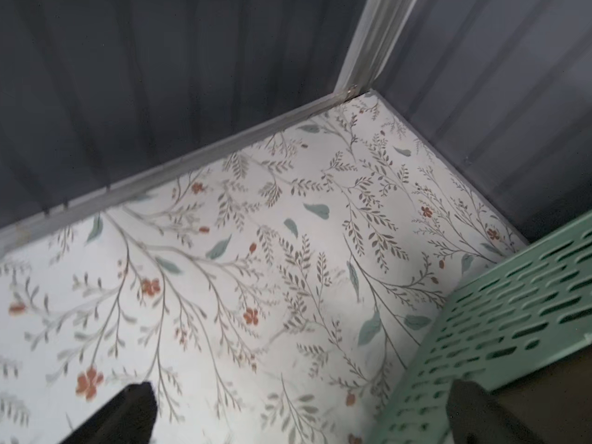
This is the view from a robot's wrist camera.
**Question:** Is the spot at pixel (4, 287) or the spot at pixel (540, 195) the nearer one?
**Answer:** Looks like the spot at pixel (4, 287).

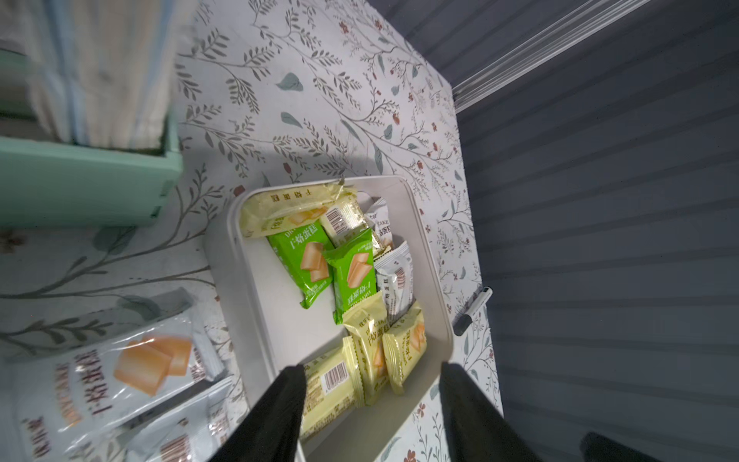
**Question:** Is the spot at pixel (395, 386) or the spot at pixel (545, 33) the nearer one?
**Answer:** Looks like the spot at pixel (395, 386).

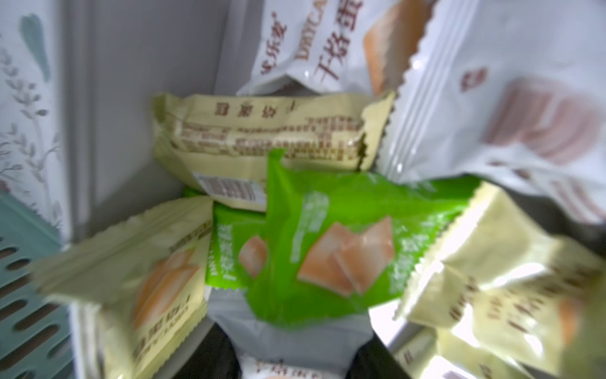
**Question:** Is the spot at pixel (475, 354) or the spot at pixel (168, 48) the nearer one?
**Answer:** Looks like the spot at pixel (168, 48).

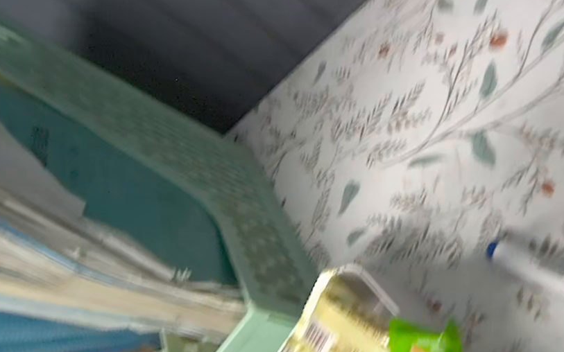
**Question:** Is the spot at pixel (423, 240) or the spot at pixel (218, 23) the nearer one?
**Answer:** Looks like the spot at pixel (423, 240).

